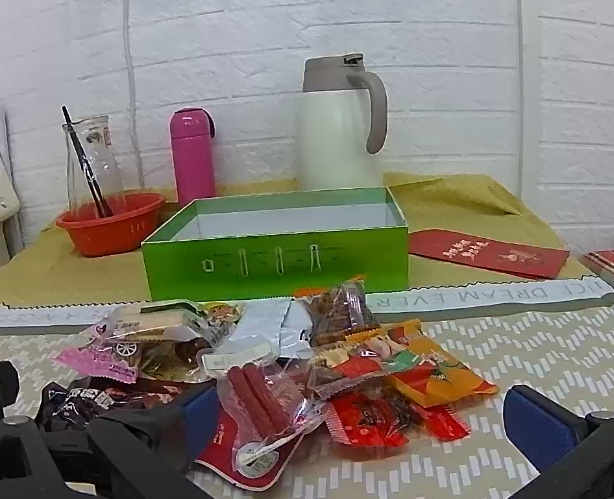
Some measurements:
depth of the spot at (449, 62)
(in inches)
28.3in, roughly.
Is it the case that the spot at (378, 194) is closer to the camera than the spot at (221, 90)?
yes
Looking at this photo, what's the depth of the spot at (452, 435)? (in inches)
I'd say 10.7in.
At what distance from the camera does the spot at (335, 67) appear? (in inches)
I'd say 25.1in.
